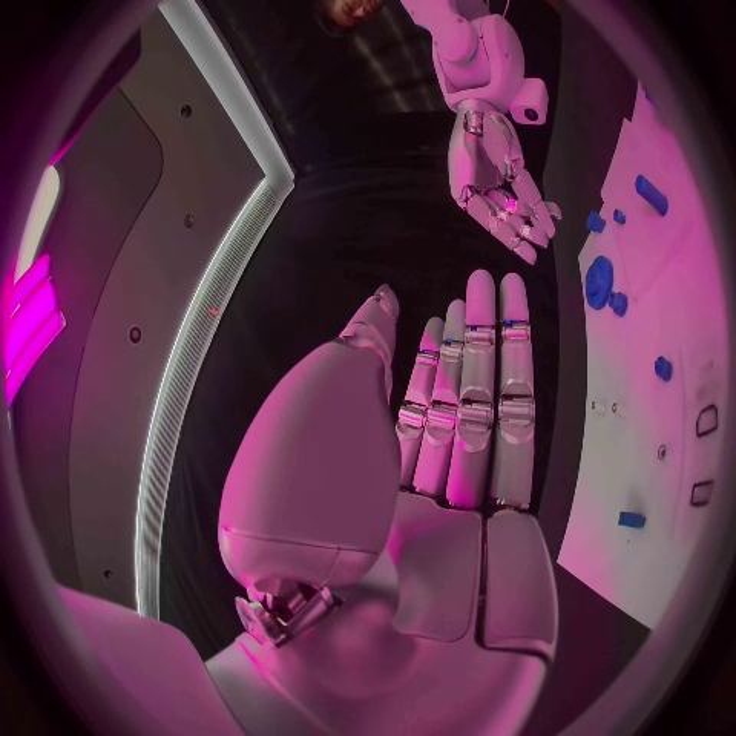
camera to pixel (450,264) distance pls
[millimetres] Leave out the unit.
681
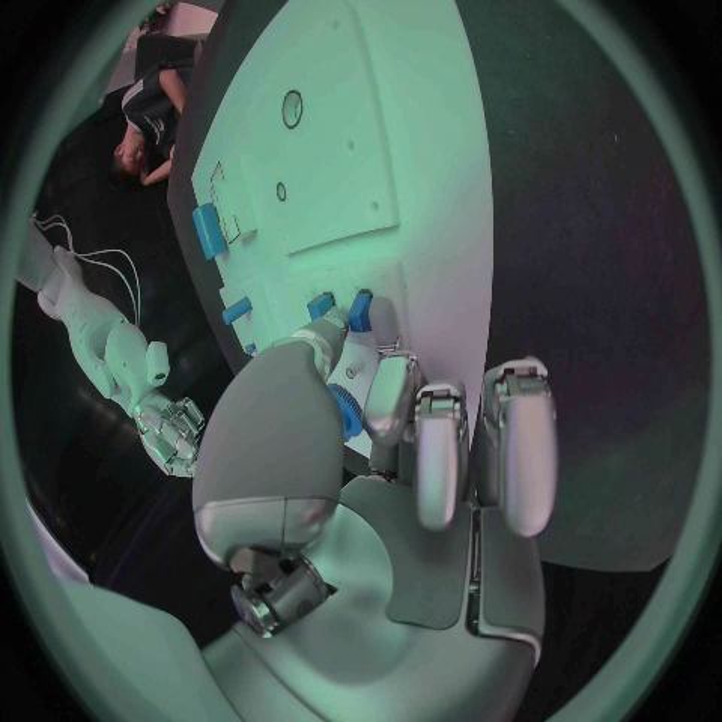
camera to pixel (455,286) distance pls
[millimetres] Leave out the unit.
106
